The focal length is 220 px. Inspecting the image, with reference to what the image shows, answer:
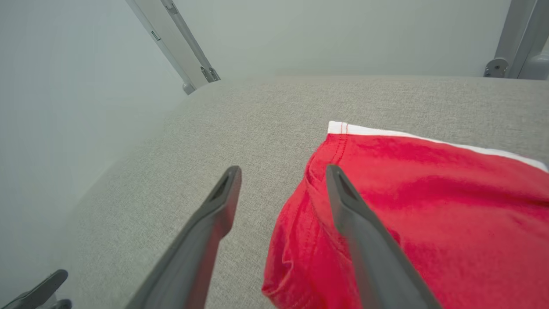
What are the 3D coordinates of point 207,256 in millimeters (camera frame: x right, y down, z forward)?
(-21, 33, 69)

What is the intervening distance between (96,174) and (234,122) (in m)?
0.584

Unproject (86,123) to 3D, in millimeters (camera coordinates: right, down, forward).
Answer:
(-581, -94, 651)

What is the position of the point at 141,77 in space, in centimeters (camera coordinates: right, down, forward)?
(-48.8, -28.4, 78.6)

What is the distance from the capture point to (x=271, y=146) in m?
0.267

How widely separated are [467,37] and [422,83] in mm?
295

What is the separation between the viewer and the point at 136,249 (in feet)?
0.809

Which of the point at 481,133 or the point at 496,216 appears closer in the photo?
the point at 496,216

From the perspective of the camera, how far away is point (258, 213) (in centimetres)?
21.2

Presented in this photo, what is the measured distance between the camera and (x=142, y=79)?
30.99 inches

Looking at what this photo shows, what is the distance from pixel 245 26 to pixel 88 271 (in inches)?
29.15

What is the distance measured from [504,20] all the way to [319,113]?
428mm

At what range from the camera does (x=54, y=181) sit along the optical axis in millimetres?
568

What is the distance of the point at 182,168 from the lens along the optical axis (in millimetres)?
306

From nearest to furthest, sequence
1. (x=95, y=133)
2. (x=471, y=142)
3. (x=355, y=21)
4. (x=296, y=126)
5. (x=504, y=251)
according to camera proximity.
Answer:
(x=504, y=251) < (x=471, y=142) < (x=296, y=126) < (x=355, y=21) < (x=95, y=133)

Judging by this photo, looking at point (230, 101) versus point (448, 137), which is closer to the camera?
point (448, 137)

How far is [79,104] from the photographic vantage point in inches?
24.91

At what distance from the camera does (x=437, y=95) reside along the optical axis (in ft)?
0.793

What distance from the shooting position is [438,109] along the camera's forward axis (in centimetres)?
22.4

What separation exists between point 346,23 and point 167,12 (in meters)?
0.721

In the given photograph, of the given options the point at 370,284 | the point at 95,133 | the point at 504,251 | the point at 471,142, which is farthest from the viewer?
the point at 95,133

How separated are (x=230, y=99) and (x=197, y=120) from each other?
7.2 centimetres

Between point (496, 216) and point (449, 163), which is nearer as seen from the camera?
point (496, 216)
